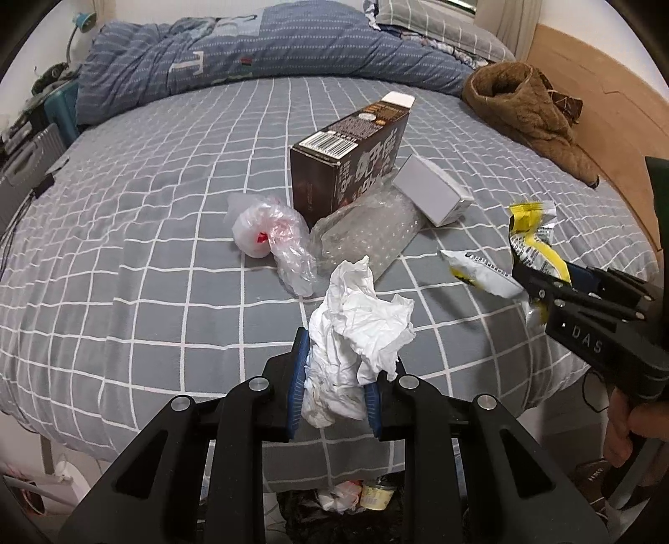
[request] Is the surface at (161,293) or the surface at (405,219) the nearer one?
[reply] the surface at (161,293)
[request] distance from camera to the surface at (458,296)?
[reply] ~20.8 cm
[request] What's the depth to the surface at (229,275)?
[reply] ~21.4 cm
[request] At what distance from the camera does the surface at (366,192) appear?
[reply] ~23.0 cm
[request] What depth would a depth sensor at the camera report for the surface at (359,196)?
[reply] ~22.5 cm
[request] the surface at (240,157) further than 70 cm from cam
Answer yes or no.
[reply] no
